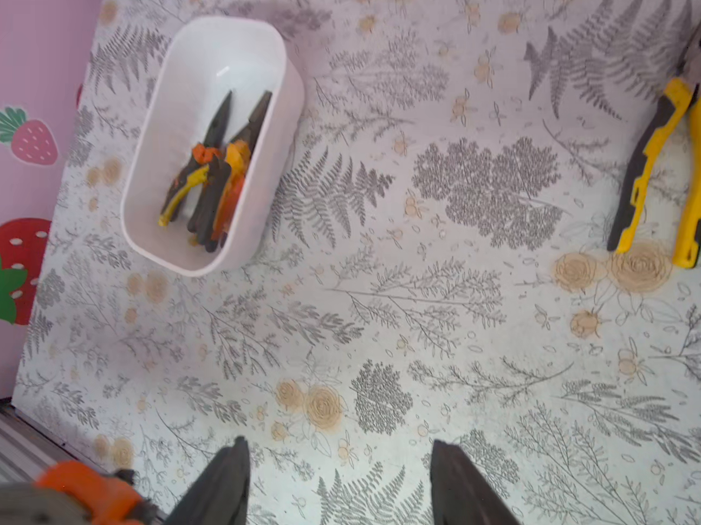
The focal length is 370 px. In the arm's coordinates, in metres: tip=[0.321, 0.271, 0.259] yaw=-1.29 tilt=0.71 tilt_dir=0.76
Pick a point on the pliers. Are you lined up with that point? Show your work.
Pliers: at (694, 92)
Spot straight below the gripper: (440, 367)
Offset right in the image ≈ 0.185 m
Offset up in the image ≈ 0.189 m
Image right, in the arm's axes = (cos(yaw), sin(yaw)) = (cos(-1.29), sin(-1.29)) = (0.277, -0.961)
Image up, in the arm's axes = (-sin(yaw), cos(yaw)) = (0.961, 0.277)
Move = offset right × image right + offset up × image up = 0.185 × (0.277, -0.961) + 0.189 × (0.961, 0.277) = (0.233, -0.125) m
Goal = tip + move = (0.321, 0.271) + (0.233, -0.125) = (0.554, 0.146) m
Distance to move = √(0.233² + (-0.125)²) = 0.264 m
Lined up (within 0.02 m)? 0.264 ≥ 0.02, so no
